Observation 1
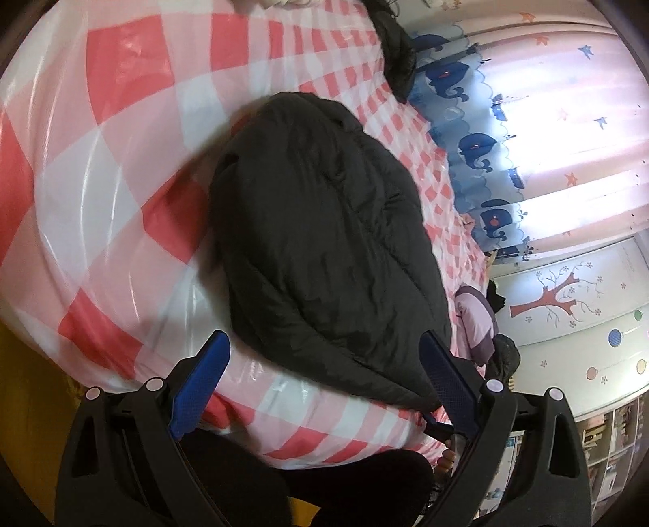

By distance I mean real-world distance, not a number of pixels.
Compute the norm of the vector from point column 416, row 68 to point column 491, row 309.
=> 1.085 meters.
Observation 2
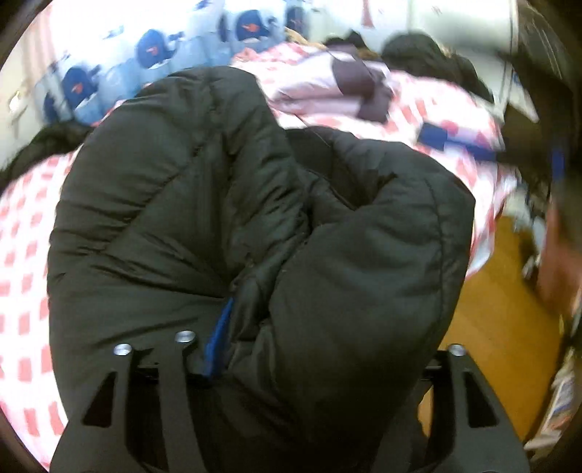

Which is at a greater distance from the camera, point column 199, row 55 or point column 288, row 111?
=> Point column 199, row 55.
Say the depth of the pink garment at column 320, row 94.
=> 0.391 meters.
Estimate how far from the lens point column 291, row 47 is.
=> 0.794 meters.
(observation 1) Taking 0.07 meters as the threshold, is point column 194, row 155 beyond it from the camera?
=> Yes.
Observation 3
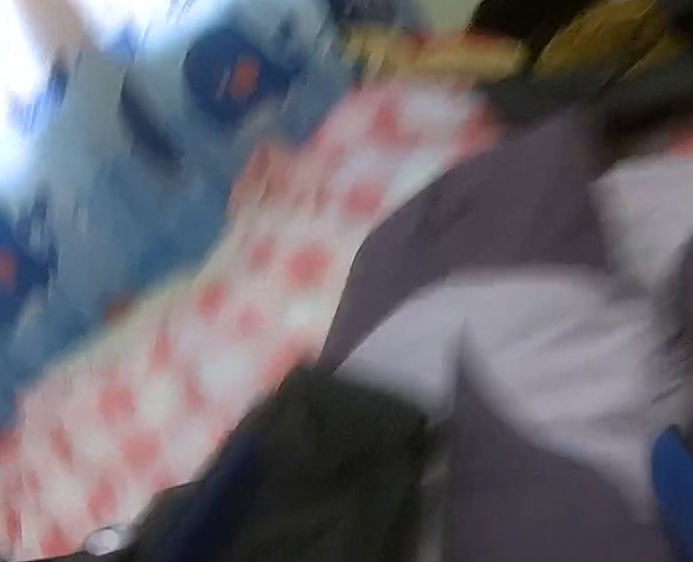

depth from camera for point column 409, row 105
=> 0.627 meters.
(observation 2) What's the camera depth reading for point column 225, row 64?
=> 0.879 meters.
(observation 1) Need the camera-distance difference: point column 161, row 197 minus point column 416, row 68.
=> -0.621 meters.
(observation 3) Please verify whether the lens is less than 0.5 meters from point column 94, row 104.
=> No.
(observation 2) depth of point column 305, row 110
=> 0.404 meters.
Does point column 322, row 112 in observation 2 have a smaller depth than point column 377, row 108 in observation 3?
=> Yes.
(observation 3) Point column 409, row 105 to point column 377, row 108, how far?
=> 0.081 meters.
